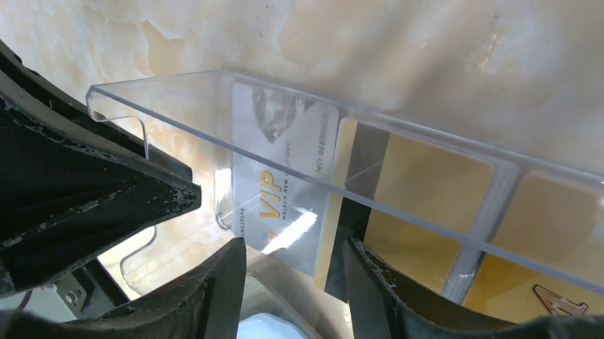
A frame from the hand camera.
- How far sideways must you move the gripper to be aligned with the pale whitish credit card at (284, 125)? Reply in plain English.
- Roughly 0.005 metres left.
- gripper pushed 0.03 metres where it points... still short of the pale whitish credit card at (284, 125)?
- Yep
